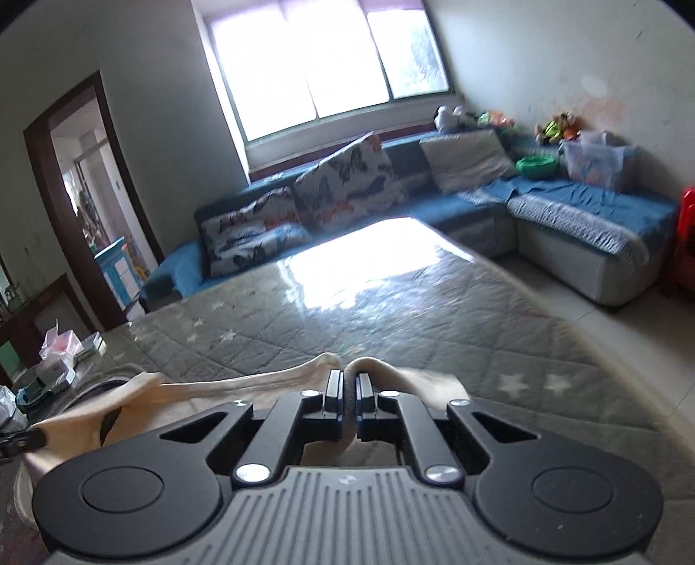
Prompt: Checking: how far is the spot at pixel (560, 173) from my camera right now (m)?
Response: approximately 1.549 m

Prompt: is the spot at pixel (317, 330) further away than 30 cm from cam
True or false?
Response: true

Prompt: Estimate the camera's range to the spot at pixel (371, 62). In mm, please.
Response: approximately 2372 mm

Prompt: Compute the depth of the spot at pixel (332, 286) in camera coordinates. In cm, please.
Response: approximately 45.1 cm

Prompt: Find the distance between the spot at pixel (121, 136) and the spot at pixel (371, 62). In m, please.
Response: approximately 2.215 m

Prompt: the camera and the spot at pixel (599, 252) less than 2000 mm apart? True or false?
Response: true

